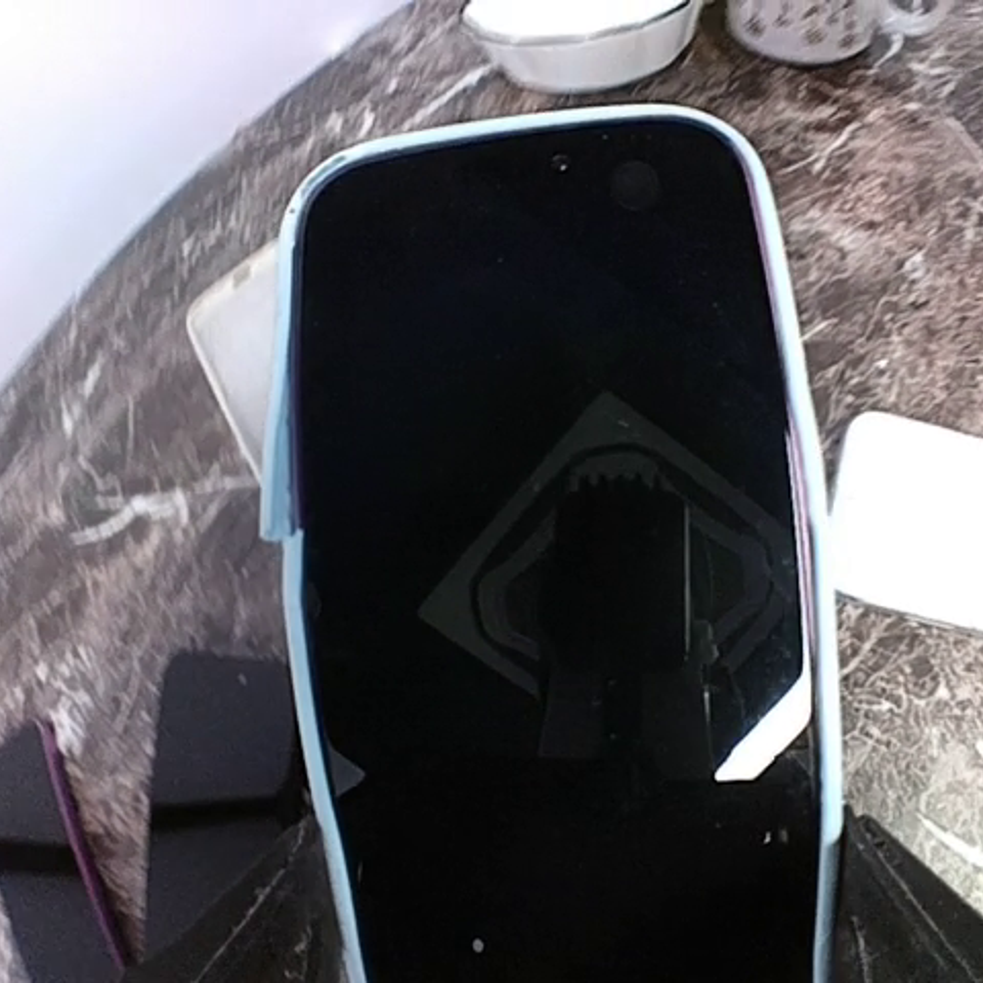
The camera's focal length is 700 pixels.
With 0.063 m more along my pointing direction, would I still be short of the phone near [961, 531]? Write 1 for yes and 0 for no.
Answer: 1
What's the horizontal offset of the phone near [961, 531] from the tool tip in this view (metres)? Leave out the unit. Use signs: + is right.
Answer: +0.131
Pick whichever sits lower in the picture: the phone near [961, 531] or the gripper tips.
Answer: the gripper tips
